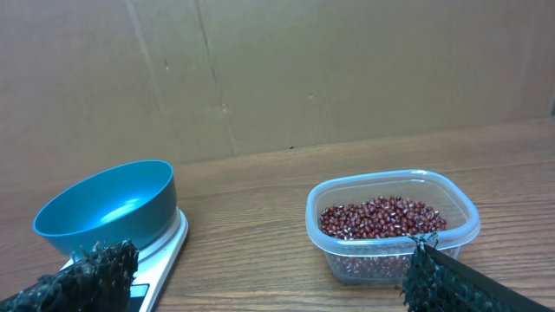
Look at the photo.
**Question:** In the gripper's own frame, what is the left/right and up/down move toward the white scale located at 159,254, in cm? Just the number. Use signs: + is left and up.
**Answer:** (+14.9, -19.2)

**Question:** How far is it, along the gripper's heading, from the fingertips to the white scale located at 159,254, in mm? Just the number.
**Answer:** 198

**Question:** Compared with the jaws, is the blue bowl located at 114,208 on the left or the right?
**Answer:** left

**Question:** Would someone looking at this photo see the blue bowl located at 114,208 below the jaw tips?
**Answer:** no

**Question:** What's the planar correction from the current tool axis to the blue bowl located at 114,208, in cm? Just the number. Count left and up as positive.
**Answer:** (+24.9, -18.3)

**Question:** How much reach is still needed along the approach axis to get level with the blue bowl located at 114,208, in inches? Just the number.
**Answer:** 11.2

